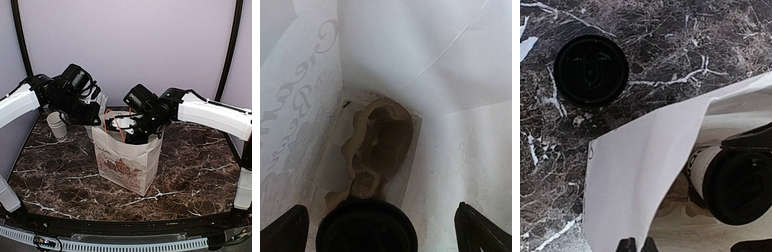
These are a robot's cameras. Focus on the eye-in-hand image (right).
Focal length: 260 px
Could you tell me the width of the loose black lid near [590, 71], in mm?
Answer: 90 mm
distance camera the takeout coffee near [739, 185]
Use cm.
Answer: 23.0 cm
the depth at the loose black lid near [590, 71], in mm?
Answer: 318 mm
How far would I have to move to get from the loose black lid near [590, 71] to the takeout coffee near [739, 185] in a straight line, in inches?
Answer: 8.5 in
